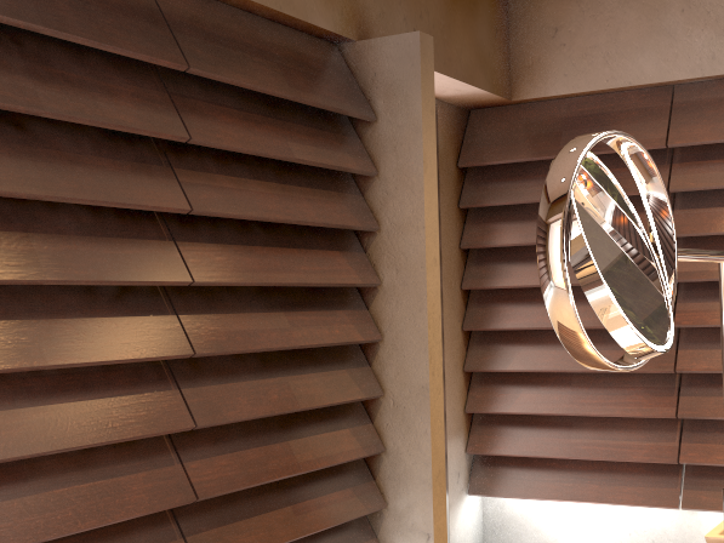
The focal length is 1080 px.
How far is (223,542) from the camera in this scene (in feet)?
9.70

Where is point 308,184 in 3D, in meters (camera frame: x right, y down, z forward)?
(-0.17, -0.28, 3.46)

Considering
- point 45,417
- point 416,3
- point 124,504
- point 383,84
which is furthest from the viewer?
point 416,3

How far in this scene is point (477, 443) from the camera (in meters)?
4.93

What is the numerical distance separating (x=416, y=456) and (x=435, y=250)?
70cm

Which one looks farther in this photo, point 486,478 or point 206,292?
point 486,478

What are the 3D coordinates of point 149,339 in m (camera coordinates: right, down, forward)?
(-0.53, 0.17, 2.73)

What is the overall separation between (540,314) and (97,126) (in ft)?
8.74

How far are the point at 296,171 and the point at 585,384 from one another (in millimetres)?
1918

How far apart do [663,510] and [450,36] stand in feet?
7.32

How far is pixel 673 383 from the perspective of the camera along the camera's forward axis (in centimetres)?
451

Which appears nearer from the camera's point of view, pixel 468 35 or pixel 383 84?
pixel 383 84

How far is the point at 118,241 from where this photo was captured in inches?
106

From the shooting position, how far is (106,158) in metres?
2.69

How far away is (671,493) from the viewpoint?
4.46 meters

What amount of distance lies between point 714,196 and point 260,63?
2.18 meters

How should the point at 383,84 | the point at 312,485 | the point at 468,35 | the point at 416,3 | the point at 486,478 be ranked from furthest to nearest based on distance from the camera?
the point at 486,478, the point at 468,35, the point at 416,3, the point at 383,84, the point at 312,485

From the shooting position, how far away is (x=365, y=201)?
12.3 ft

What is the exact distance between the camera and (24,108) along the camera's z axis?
7.86 feet

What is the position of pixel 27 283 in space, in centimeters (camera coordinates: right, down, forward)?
(-73, 3, 239)

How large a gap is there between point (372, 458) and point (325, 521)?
405 mm

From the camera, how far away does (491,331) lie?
498 cm

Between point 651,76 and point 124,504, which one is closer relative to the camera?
point 124,504
